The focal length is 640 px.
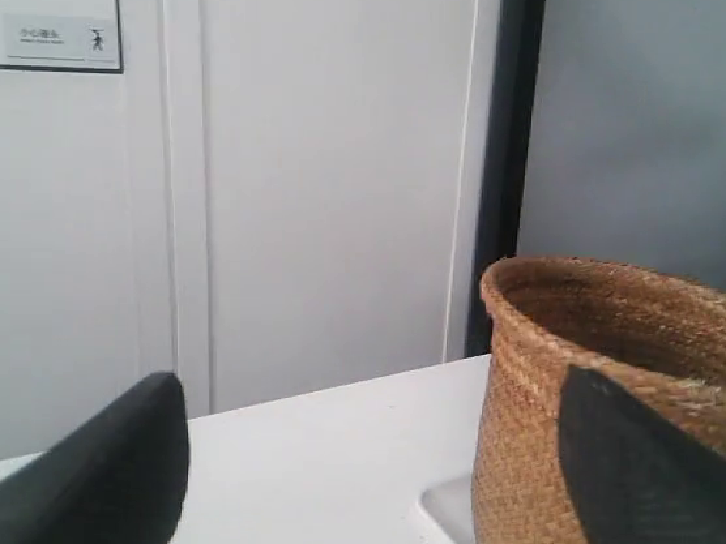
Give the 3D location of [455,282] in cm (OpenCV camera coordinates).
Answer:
(19.3, 2.2, 134.9)

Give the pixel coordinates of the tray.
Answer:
[452, 509]

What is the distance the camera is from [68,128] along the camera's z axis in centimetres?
89.5

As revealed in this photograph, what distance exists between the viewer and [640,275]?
2.000 ft

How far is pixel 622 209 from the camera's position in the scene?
4.804 ft

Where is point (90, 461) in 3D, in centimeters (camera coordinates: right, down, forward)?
(-3.6, 2.5, 8.7)

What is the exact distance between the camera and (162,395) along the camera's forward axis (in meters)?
0.108

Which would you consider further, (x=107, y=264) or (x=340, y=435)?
(x=107, y=264)

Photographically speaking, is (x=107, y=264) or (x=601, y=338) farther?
(x=107, y=264)

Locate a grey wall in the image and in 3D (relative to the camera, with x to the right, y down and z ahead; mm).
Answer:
(667, 118), at (679, -344, 1431)

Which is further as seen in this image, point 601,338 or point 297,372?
point 297,372

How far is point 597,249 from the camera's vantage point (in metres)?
1.473

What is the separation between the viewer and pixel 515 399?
1.500ft

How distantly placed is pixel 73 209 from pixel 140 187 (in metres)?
0.097

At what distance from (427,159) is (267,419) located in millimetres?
642

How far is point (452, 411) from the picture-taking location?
0.812 m

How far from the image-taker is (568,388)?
0.379ft

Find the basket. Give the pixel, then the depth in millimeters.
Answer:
(536, 455), 446 millimeters

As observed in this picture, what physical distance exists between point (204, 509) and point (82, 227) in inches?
19.80

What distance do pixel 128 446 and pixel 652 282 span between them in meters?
0.596
